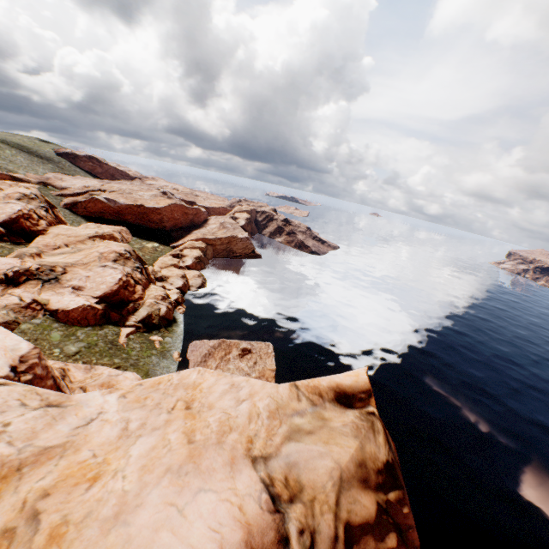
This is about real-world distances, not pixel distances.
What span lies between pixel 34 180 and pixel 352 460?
95412 millimetres

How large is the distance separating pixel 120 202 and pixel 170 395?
249ft

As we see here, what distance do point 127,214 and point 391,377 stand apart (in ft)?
246

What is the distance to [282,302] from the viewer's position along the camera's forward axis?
63625 mm

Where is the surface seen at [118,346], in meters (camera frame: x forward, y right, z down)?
(36.03, -20.44, 9.51)

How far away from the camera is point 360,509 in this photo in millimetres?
9016

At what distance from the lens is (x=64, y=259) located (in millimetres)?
44906

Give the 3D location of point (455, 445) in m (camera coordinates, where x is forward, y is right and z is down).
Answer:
(35.84, 23.58, 22.35)

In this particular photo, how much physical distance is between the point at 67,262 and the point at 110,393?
4280 centimetres

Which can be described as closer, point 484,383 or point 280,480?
point 280,480

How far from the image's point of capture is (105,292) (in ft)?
131

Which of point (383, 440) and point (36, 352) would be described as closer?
point (383, 440)

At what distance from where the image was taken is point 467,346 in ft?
207

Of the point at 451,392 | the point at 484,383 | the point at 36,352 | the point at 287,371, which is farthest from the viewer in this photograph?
the point at 484,383

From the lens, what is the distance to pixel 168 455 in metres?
8.35

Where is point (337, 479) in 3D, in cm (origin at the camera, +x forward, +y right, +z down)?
(920, 211, 685)

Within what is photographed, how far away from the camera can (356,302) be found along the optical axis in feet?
239

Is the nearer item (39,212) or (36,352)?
(36,352)

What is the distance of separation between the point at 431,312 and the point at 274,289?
150ft

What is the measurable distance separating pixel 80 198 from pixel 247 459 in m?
81.4

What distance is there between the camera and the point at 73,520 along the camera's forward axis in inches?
235

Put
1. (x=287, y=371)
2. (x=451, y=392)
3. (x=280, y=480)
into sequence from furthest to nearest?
(x=451, y=392) > (x=287, y=371) > (x=280, y=480)

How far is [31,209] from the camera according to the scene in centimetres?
5122
